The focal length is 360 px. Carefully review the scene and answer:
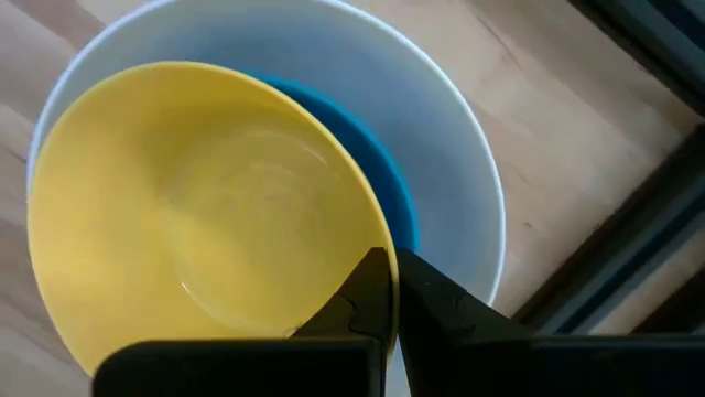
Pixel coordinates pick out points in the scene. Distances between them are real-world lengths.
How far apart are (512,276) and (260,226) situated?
0.419 feet

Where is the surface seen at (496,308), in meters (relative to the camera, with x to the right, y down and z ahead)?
(0.073, 0.055, 0.189)

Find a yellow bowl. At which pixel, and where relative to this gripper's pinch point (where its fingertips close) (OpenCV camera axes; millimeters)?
[198,210], offset (-74, -16, 34)

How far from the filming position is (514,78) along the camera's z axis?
0.159 meters

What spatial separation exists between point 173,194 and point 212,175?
1.7 centimetres

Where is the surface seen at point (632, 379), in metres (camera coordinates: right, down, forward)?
(0.028, 0.018, 0.037)

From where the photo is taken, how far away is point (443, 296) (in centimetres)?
7.3

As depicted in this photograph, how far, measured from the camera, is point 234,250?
14.6cm

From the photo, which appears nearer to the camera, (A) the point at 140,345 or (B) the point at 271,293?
(A) the point at 140,345

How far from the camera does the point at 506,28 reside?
0.155 metres

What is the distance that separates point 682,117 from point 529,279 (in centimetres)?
9.9

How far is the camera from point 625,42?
15.1cm

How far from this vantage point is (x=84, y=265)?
4.76 inches

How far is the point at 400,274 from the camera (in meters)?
0.087

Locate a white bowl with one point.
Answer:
(452, 131)

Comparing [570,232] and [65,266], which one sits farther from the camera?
[570,232]

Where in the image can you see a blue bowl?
(379, 165)

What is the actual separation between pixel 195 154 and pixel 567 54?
16.1 cm

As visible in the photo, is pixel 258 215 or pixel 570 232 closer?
pixel 258 215

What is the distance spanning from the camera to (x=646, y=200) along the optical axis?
6.42 inches
